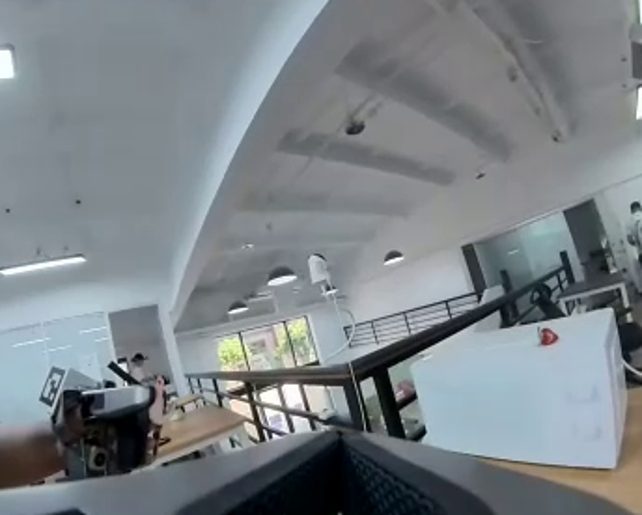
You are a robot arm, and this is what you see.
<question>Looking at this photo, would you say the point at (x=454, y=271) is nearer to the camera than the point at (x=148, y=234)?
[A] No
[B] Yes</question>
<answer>A</answer>
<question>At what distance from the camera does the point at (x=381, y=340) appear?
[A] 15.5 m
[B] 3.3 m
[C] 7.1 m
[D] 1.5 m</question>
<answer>C</answer>
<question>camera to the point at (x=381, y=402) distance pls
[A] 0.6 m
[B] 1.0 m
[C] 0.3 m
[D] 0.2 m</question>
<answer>B</answer>
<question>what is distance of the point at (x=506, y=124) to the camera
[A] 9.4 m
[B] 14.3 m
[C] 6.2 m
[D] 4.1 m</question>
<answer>D</answer>
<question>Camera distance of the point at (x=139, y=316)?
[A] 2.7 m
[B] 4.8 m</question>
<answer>B</answer>
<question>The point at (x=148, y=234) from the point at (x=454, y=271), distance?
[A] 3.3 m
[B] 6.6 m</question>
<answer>B</answer>
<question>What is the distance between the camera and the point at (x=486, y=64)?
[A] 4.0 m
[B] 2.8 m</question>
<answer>B</answer>
